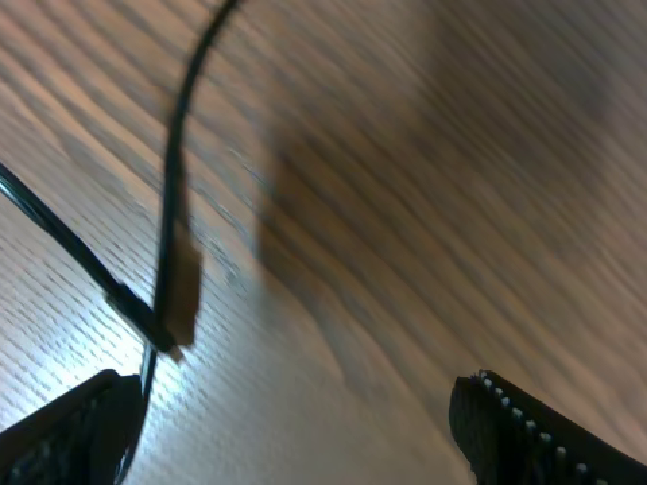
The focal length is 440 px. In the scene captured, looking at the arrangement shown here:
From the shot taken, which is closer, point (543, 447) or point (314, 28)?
point (543, 447)

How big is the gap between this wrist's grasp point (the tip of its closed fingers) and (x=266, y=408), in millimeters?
88

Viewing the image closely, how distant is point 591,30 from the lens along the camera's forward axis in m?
0.172

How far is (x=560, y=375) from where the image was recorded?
18.6cm

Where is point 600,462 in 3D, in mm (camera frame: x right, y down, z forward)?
(39, 31, 63)

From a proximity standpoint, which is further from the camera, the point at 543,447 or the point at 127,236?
the point at 127,236

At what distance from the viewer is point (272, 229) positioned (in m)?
0.168

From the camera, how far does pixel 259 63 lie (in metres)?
0.161

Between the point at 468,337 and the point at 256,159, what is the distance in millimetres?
110

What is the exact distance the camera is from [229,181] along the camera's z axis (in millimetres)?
165

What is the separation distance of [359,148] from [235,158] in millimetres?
47

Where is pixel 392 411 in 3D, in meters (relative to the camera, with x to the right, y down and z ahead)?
(0.028, 0.069, 0.180)

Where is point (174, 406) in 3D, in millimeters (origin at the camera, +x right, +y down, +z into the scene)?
(-60, 65, 171)

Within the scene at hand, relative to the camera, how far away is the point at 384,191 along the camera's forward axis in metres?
0.171

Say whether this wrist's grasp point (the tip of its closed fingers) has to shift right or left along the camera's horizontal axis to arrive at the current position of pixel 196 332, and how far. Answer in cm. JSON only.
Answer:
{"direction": "left", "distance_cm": 4.4}

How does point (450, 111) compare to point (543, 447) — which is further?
point (450, 111)

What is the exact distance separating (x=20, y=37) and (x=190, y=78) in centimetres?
6.3

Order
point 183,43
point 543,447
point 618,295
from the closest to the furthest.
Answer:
point 543,447 → point 183,43 → point 618,295

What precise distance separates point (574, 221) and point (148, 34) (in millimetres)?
179

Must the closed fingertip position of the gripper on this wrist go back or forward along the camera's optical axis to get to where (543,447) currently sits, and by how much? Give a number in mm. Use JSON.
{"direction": "back", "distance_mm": 23}

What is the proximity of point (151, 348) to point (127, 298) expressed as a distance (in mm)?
22

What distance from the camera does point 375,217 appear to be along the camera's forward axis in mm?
172

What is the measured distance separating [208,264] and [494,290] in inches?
4.48

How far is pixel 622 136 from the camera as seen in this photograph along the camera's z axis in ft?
0.583

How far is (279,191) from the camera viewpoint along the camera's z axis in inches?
6.57

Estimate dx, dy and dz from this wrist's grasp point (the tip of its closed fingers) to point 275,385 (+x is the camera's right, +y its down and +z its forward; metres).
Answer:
(-0.013, 0.024, 0.079)

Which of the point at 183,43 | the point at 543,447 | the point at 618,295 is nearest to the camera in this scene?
the point at 543,447
